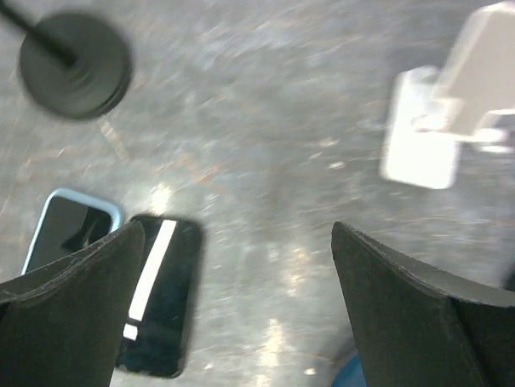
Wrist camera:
Q: If the gripper moves right in the camera's view, relative to the phone near <156, 332> is it heading toward it or away from it?
A: away from it
Q: Starting at the middle of the photo, does the path to the white stand near <451, 107> head towards or away from the left border?
A: away from
